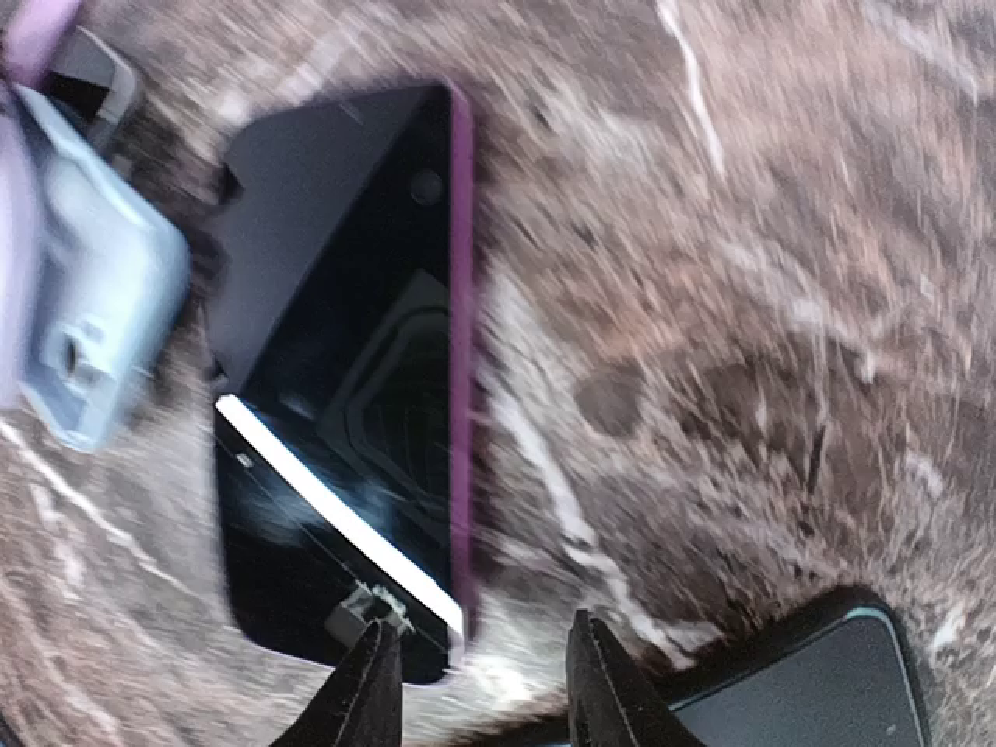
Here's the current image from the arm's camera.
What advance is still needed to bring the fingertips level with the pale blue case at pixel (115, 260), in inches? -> About 2.4 inches
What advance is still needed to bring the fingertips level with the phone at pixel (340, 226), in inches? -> About 2.2 inches
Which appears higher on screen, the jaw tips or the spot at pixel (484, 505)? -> The spot at pixel (484, 505)
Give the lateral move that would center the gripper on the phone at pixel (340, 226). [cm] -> Left: 3.3 centimeters
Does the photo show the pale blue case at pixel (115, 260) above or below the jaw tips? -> Above
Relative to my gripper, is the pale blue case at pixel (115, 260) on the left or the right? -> Left
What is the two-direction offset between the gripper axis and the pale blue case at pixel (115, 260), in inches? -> Left: 4.1 inches and up: 2.5 inches
